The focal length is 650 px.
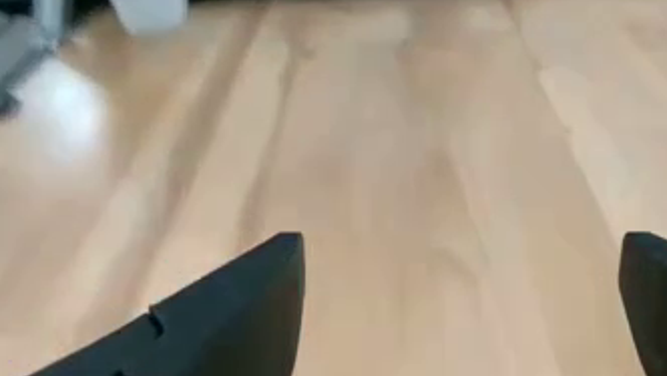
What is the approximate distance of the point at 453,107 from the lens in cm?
44.7

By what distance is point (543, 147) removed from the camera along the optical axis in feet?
1.291

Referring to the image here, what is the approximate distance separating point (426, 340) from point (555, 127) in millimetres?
199

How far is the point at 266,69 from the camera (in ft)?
1.748

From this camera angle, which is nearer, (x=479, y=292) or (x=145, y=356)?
(x=145, y=356)

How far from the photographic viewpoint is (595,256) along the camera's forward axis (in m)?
0.310

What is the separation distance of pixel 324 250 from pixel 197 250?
6.6 centimetres

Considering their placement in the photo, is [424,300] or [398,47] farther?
[398,47]

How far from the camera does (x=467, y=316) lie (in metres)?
0.289

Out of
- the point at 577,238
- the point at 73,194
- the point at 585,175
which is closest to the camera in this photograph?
the point at 577,238

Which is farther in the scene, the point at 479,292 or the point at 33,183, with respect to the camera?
the point at 33,183

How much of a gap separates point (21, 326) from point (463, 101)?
0.300 metres

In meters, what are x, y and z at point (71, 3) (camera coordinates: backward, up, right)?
(-0.652, 0.182, -0.256)

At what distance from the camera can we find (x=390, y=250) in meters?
0.332

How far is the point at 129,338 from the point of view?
7.1 cm

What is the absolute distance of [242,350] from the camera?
7.9 centimetres

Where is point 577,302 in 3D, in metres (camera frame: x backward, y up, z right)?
(-0.287, -0.052, 0.111)

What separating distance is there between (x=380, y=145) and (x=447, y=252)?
0.366 ft

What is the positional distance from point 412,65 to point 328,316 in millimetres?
274

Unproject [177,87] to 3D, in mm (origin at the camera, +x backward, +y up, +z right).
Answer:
(-518, 79, -120)

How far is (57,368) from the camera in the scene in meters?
0.066

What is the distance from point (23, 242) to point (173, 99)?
6.66 inches

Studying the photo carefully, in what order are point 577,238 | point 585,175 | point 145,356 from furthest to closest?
point 585,175
point 577,238
point 145,356
